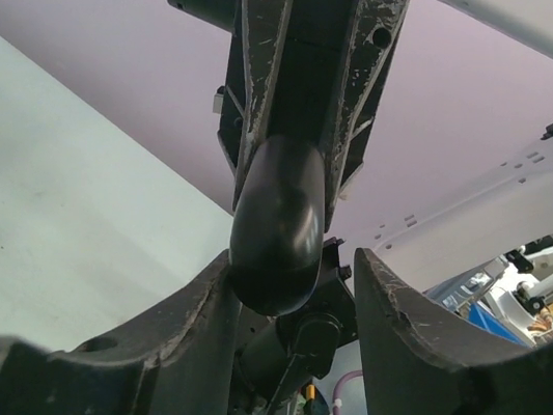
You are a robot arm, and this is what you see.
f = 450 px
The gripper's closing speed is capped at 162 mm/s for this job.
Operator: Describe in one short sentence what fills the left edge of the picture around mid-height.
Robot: It is a plain, pale whitish flat surface.
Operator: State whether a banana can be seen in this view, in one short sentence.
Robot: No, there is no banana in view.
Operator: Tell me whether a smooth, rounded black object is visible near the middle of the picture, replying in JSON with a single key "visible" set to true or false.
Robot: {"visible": true}
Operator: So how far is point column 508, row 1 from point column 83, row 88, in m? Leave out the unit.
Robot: 0.560
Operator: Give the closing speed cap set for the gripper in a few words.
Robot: 162 mm/s
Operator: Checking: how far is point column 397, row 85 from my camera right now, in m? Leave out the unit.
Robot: 0.599
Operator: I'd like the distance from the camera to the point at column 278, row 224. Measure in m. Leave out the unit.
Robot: 0.117
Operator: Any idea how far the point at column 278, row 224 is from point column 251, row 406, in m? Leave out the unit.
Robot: 0.323
